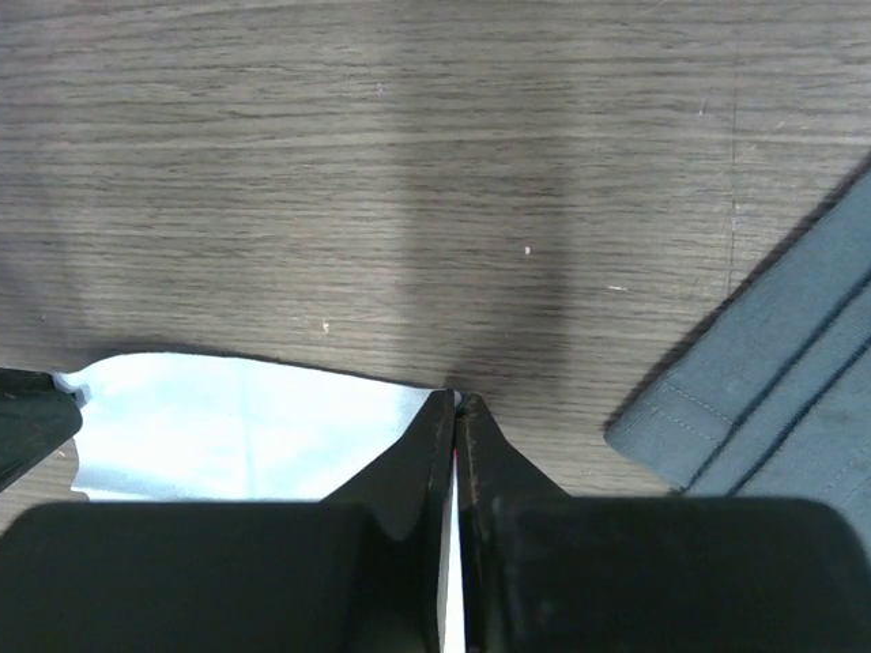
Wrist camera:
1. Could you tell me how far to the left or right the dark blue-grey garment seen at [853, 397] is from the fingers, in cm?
right 8.6
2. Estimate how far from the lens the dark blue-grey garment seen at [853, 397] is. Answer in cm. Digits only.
12.4
